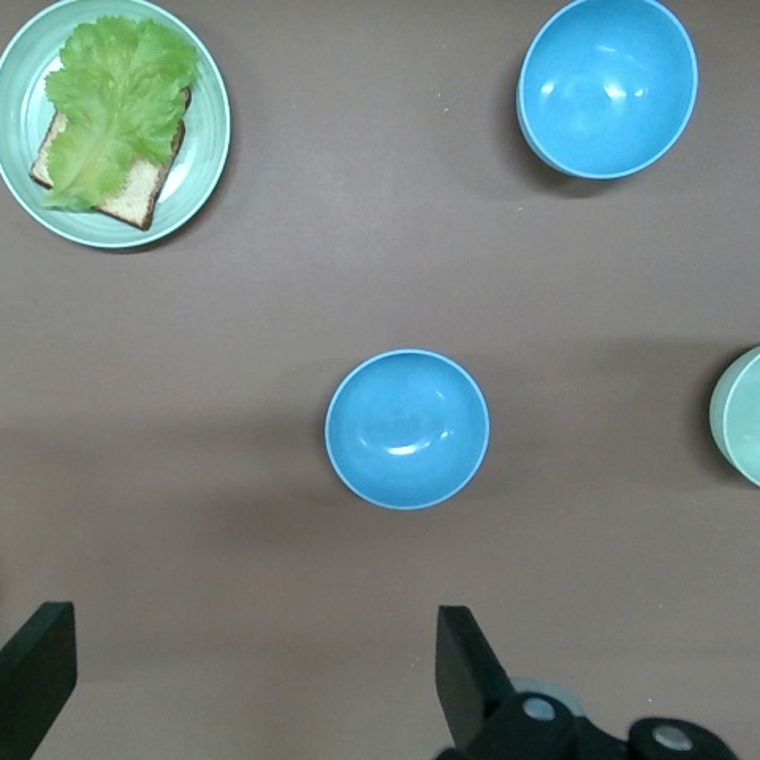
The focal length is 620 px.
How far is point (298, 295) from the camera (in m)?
0.538
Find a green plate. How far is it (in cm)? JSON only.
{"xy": [19, 111], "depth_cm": 50.7}
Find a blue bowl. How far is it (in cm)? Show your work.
Pixel: (607, 83)
Opposite edges: (518, 89), (697, 89)
Span in pixels = 697 − 518 = 179 px
Real span ≈ 13.2 cm
Depth = focal length × real span / span in pixels = 620 × 13.2 / 179 = 45.7 cm
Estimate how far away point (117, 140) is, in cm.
49.0
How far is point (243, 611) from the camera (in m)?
0.586
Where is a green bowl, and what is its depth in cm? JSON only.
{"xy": [756, 399], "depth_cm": 53.6}
